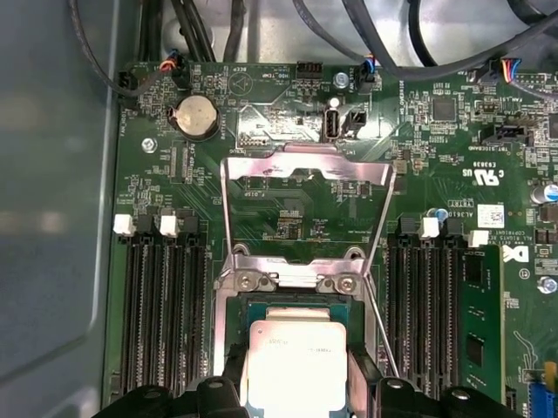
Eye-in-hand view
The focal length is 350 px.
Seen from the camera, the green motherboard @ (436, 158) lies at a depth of 17.0 cm.
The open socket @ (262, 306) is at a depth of 15.6 cm.
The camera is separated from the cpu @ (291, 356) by 15.0 cm.
